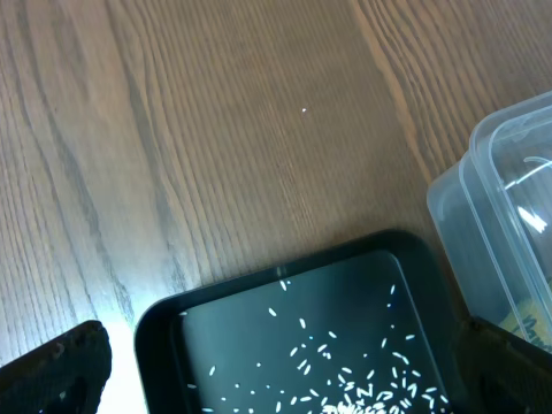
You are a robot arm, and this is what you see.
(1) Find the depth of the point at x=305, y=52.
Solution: 11.7 in or so.
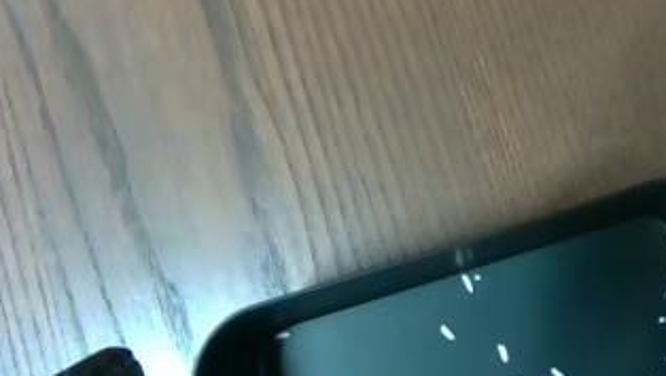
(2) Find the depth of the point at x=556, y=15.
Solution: 10.5 in or so.
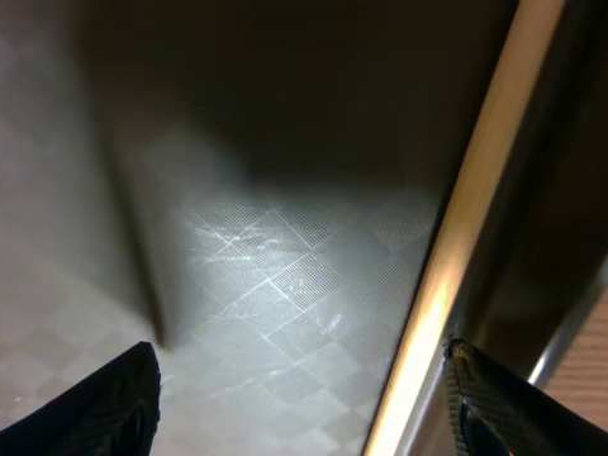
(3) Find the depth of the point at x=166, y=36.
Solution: 2.8 in or so.
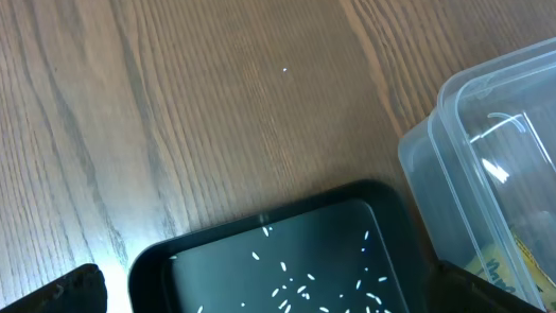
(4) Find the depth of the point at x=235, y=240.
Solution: 10.2 in or so.
